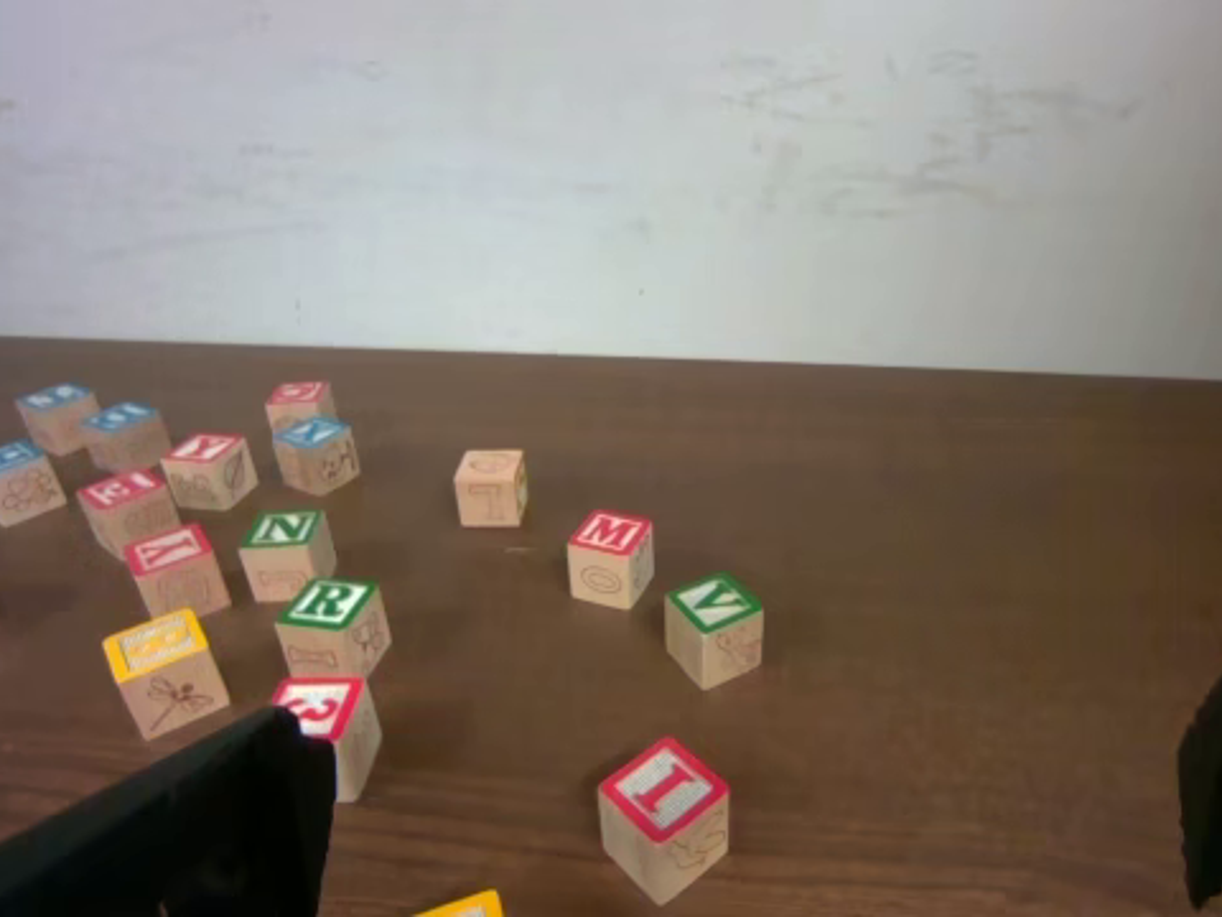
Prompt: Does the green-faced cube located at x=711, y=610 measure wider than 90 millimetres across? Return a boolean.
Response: false

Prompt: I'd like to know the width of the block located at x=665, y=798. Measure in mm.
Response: 44 millimetres

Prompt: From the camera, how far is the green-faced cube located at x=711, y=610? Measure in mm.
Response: 333 millimetres

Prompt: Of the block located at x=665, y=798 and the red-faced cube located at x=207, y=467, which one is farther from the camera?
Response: the red-faced cube

